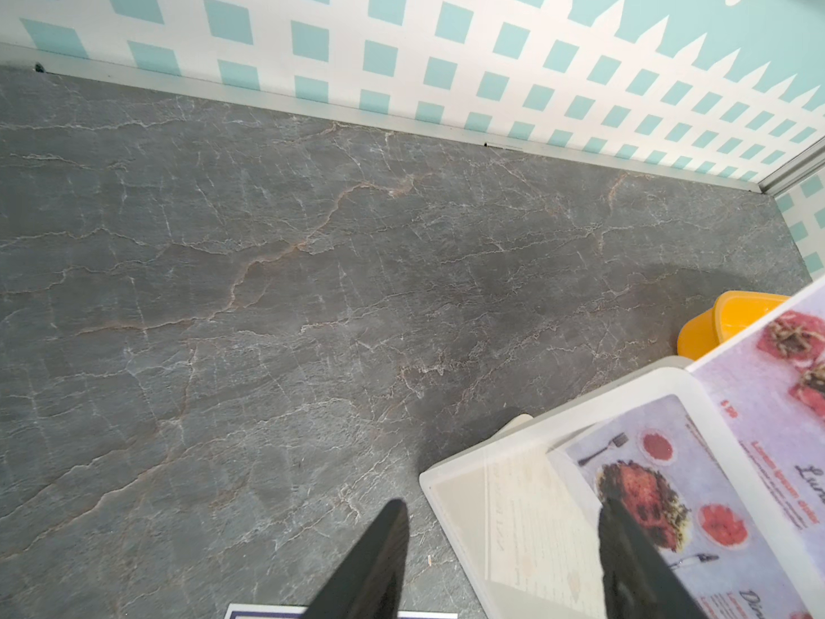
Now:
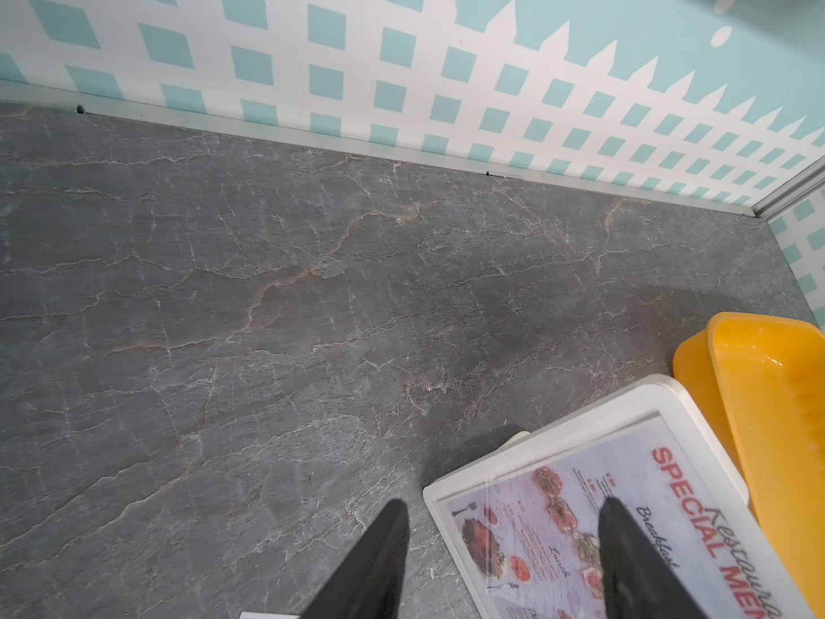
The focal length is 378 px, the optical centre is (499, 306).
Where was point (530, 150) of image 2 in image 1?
[530, 119]
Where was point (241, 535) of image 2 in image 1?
[227, 525]
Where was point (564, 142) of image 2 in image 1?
[566, 112]
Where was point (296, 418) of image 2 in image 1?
[284, 402]
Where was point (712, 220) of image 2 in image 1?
[718, 196]
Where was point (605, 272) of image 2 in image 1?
[608, 250]
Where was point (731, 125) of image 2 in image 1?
[741, 94]
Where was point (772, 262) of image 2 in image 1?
[779, 240]
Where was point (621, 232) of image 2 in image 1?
[624, 207]
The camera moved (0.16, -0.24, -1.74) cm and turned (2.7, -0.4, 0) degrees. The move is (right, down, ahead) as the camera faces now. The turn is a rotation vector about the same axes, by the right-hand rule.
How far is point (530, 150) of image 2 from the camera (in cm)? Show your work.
In image 1: (530, 119)
Lens distortion: small, but non-square pixels can throw off triangulation
Estimated depth ≈ 50.3 cm
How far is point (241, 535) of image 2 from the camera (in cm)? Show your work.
In image 1: (227, 525)
Lens distortion: small, but non-square pixels can throw off triangulation
Estimated depth ≈ 24.2 cm
